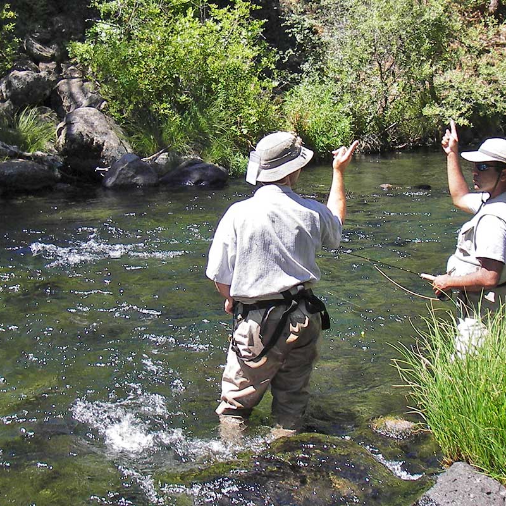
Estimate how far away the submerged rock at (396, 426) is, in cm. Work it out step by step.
Edge pixels: (371, 422), (415, 431)
Actual size ≈ 29.0 cm
Size in the image = √((415 - 371)² + (431 - 422)²) = 45 px
Focal length ≈ 750 px
Distance from the camera = focal length · actual size / size in the image = 750 · 29.0 / 45 = 483.3 cm
